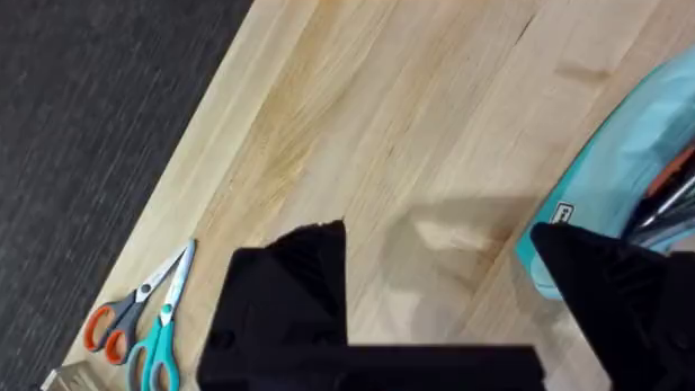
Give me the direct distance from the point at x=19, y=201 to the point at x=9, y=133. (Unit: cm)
36 centimeters
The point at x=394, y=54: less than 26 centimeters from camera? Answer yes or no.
no
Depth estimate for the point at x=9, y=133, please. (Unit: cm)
203 centimeters
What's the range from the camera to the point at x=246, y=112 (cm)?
51 centimeters
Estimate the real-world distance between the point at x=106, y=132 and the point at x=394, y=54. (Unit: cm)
176 centimeters
